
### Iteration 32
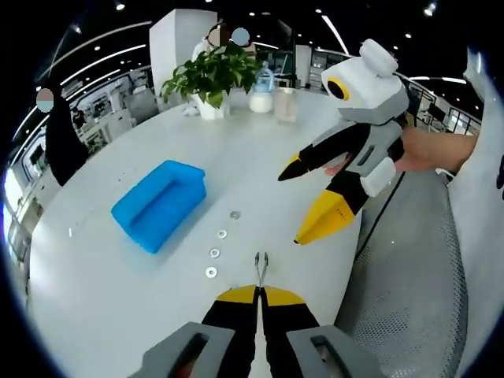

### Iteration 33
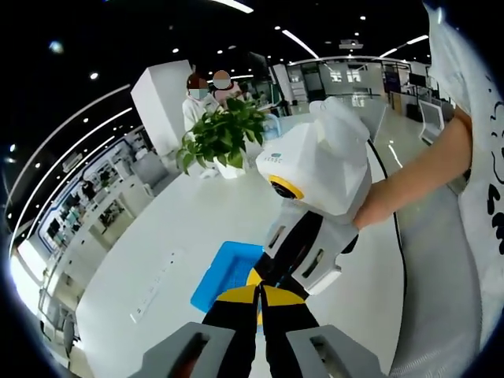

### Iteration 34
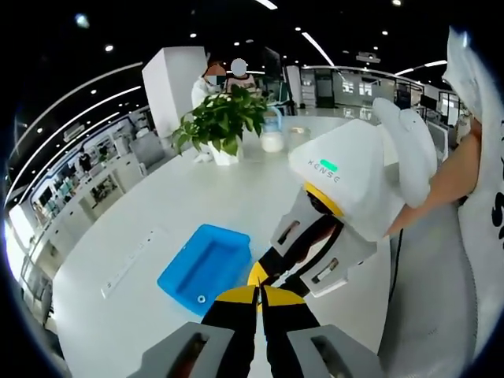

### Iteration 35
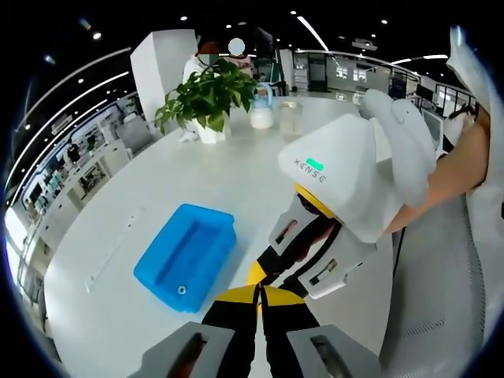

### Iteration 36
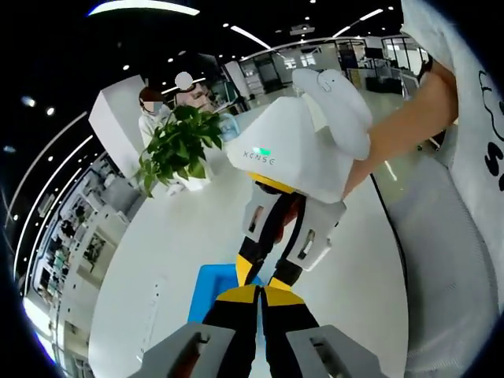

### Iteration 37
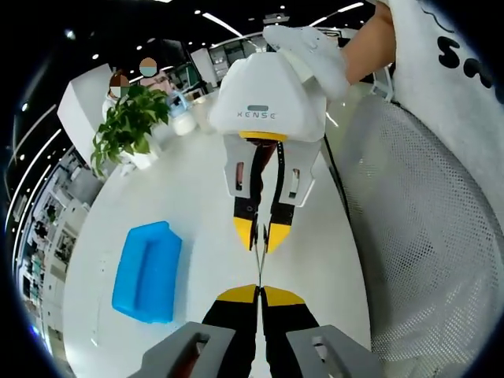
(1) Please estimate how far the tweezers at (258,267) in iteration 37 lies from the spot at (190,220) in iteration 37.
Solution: 16.7 cm
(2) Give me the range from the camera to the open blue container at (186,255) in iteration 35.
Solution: 27.4 cm
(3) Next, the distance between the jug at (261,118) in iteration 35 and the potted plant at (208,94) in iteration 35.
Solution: 26.7 cm
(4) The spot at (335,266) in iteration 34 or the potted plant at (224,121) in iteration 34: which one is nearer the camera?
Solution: the spot at (335,266) in iteration 34
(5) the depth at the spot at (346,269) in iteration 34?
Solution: 11.1 cm
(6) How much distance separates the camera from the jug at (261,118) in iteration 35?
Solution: 61.9 cm
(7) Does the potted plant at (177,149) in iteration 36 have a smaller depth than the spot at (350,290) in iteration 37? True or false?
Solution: false
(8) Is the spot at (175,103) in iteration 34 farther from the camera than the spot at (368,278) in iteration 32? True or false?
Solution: true
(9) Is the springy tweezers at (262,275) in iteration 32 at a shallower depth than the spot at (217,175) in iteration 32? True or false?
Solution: true
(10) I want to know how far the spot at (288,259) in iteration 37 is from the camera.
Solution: 20.8 cm
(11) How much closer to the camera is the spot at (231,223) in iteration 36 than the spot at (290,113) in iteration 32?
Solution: 7.6 cm
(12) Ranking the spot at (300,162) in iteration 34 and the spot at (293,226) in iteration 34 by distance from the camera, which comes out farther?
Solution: the spot at (293,226) in iteration 34
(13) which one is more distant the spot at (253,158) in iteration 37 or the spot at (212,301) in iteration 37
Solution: the spot at (212,301) in iteration 37
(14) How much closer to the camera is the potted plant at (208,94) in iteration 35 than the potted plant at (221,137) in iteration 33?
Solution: 11.4 cm
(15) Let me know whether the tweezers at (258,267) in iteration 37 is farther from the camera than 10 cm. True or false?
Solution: true
